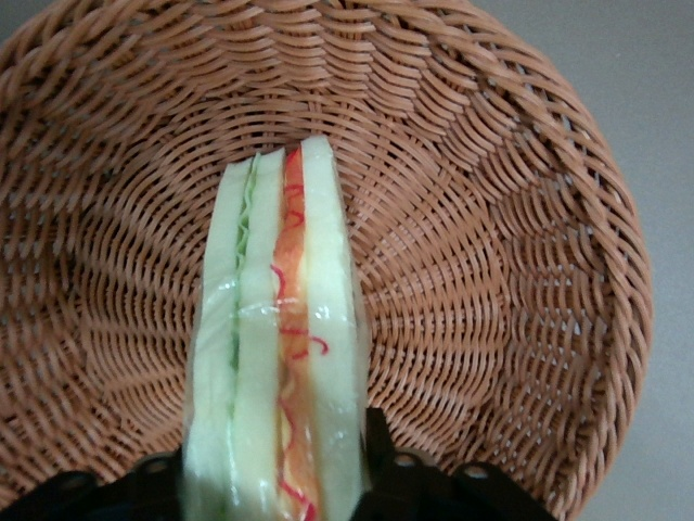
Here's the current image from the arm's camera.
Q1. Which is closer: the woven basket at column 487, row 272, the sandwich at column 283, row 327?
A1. sandwich

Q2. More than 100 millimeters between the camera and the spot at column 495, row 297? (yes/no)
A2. Yes.

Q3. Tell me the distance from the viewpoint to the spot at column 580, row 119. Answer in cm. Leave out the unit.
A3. 14.3

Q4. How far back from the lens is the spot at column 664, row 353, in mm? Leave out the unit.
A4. 224

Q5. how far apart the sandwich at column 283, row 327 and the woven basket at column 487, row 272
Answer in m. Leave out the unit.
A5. 0.109

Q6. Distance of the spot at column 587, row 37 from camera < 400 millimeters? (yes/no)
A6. Yes.

